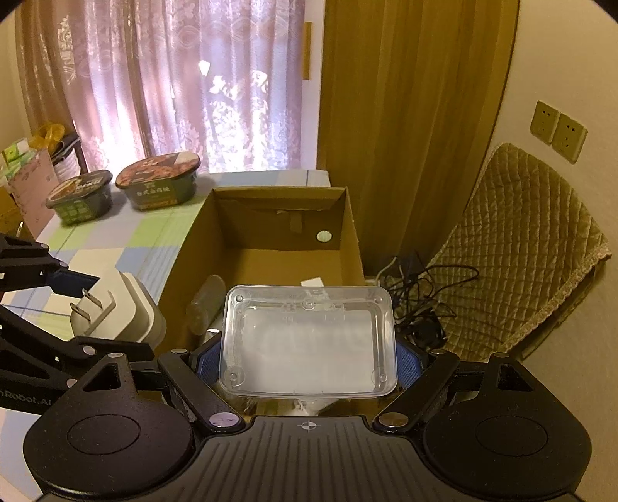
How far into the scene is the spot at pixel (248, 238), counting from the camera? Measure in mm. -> around 491 millimetres
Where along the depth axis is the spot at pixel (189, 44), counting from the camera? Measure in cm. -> around 102.0 centimetres
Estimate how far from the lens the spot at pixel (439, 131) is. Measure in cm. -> around 64.6 centimetres
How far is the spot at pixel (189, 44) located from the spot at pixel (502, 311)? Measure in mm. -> around 1648 millimetres
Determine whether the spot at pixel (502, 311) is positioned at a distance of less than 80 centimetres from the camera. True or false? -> true
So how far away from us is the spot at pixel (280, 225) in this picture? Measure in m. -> around 0.467 metres
